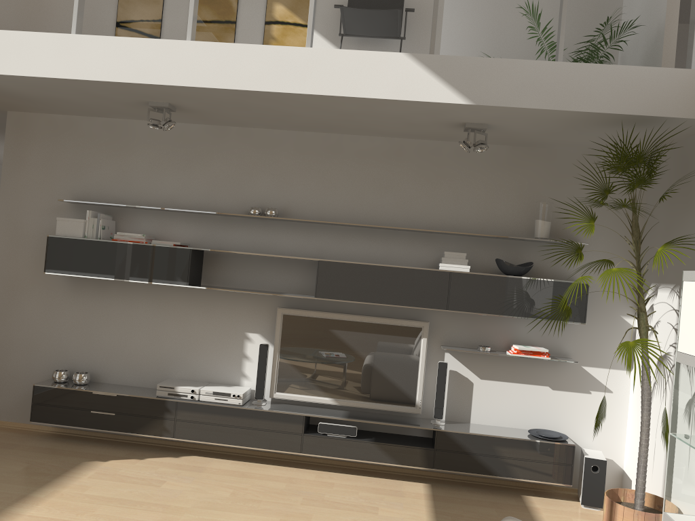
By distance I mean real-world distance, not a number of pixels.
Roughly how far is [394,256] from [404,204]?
0.43 m

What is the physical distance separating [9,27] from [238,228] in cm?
268

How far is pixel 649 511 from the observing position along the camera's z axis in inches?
152

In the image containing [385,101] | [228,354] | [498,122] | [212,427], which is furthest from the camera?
[228,354]

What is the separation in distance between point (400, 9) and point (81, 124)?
2.85 m

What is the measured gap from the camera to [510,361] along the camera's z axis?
4789 millimetres

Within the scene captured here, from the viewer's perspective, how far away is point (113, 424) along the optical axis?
4.76 metres

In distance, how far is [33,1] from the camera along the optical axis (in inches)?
205

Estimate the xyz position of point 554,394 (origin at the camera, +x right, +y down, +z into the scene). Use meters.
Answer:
(1.63, 1.06, 4.75)

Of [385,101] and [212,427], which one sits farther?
[212,427]

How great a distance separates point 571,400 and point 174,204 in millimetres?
3595

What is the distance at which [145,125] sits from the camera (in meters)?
5.09

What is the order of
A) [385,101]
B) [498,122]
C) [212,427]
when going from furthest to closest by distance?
[212,427]
[498,122]
[385,101]

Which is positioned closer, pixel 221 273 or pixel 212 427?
pixel 212 427

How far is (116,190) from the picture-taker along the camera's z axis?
5.10m

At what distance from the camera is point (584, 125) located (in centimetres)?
401

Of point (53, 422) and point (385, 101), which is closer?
point (385, 101)

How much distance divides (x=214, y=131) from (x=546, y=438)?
141 inches

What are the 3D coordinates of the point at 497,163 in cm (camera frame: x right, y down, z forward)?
(120, -77, 482)

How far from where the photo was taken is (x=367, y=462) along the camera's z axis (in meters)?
4.87

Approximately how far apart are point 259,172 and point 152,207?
908 mm

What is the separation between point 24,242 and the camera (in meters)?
5.16

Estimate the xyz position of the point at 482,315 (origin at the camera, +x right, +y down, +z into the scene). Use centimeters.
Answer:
(108, 44, 481)
